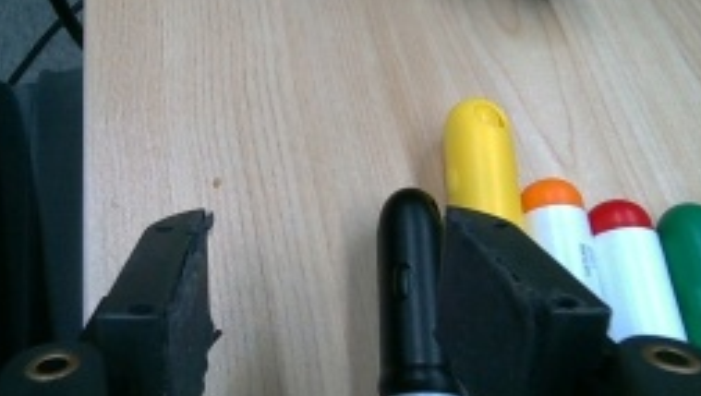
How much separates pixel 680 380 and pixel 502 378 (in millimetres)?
19

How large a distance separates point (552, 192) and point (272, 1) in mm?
98

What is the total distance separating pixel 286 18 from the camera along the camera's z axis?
179 millimetres

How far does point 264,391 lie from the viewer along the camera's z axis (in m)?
0.126

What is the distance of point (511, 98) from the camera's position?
175 mm

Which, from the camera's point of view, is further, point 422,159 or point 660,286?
point 422,159

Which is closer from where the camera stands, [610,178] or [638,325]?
[638,325]

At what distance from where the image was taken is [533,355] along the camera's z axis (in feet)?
0.230

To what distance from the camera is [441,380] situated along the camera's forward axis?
117mm

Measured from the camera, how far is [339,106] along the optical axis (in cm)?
16.6

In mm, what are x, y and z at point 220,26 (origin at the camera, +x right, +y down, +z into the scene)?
(-38, -50, 175)

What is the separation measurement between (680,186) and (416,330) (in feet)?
0.292

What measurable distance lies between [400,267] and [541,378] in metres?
0.061

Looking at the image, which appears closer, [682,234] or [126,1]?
[682,234]

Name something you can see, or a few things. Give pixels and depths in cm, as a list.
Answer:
- black marker (411, 283): 12.8 cm
- yellow marker (480, 153): 14.5 cm

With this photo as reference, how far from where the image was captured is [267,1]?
0.182 metres

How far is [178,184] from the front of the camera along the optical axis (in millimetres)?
147

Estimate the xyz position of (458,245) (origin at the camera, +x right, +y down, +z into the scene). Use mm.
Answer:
(15, 7, 89)
